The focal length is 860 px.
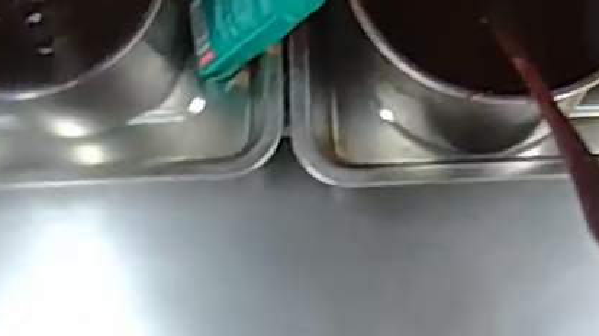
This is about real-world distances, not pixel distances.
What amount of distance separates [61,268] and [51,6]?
171mm

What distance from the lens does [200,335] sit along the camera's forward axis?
0.573 metres

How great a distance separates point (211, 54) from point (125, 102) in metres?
0.072

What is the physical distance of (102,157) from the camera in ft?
2.254

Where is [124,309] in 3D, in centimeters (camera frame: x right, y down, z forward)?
(-11.3, 9.3, 58.1)

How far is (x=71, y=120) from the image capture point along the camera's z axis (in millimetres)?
629

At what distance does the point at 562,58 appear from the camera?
55.1 centimetres

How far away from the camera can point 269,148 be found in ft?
1.717

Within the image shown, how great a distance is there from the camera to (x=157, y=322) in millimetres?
578

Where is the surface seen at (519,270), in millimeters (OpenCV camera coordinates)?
(144, 67, 548)

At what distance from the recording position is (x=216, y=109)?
61.4cm

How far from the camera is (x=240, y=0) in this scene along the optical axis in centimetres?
52.2

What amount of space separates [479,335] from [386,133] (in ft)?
0.481

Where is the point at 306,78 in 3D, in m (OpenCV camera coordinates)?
(0.006, -0.055, 0.533)

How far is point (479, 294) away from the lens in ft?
1.803
